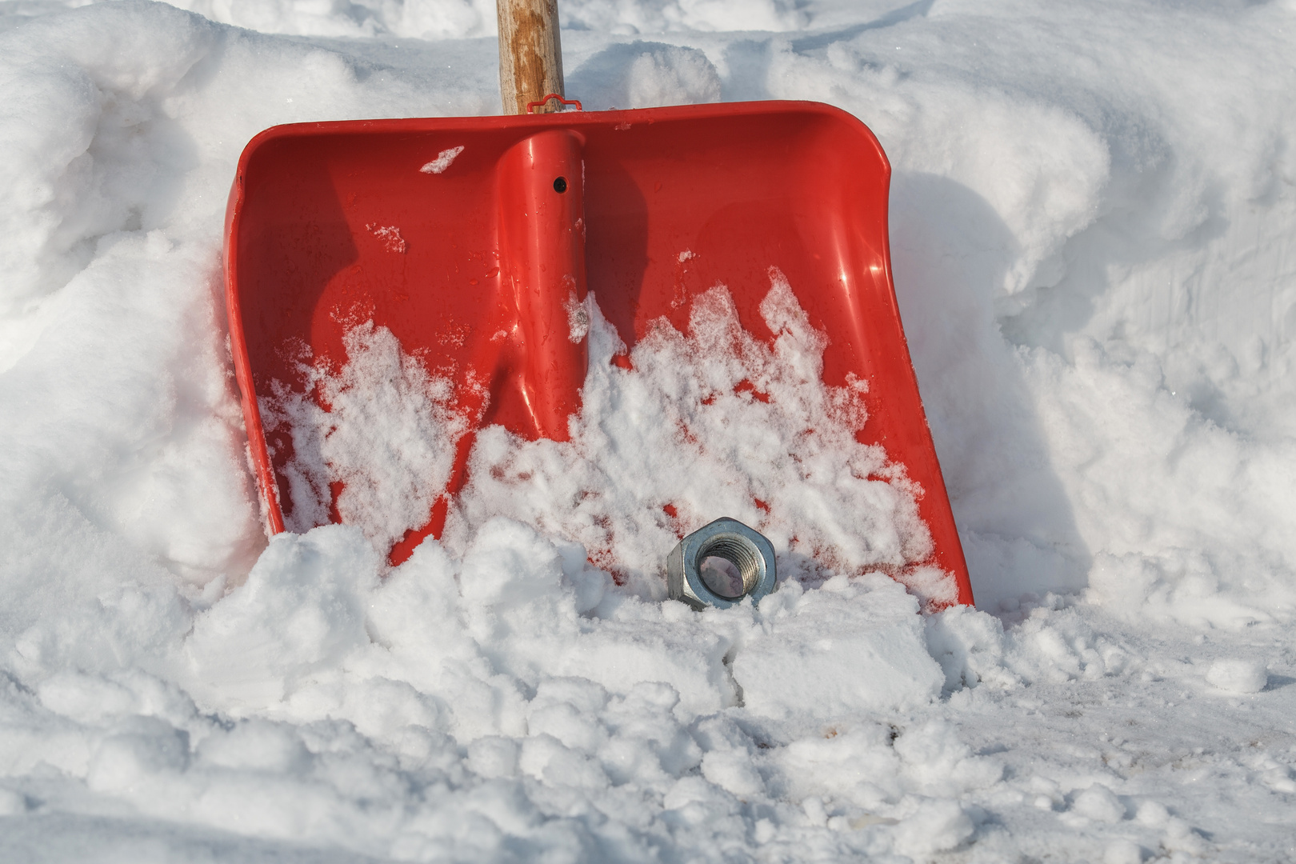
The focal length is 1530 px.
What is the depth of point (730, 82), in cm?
121.9
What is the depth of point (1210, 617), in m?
1.024
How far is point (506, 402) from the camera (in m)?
1.034
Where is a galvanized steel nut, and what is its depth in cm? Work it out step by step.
Pixel: (721, 565)
Opposite edges: (666, 575), (773, 556)
Size in pixels = sqrt((773 - 666)^2 + (575 - 556)^2) = 109 px
Physical size: about 6.9 cm
Distance from the camera = focal length * physical size / size in pixels = 1530 * 6.9 / 109 = 96.9 cm
